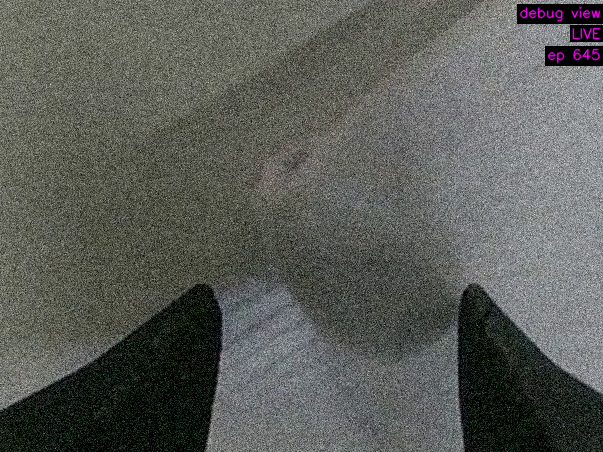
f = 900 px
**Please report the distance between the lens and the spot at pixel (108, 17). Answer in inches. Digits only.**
5.1

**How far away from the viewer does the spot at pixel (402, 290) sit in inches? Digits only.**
6.3

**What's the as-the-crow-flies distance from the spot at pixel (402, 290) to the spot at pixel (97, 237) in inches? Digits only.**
2.1

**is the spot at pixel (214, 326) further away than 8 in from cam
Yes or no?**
no

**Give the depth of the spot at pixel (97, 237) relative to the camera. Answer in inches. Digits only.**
5.6

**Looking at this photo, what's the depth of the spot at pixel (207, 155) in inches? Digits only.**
5.6

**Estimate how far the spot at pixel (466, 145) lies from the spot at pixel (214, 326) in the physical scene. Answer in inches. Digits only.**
2.0

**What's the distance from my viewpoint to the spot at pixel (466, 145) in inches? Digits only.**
6.0

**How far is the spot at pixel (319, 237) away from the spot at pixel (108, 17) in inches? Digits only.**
1.9

